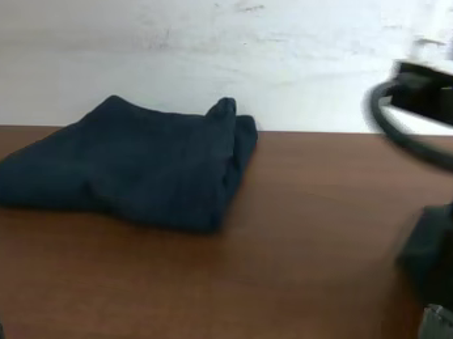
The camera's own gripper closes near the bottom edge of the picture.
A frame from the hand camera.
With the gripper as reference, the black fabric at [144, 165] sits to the left.
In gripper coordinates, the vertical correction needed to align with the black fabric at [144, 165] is 0.12 m down.
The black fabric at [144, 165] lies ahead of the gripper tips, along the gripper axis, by 0.36 m.
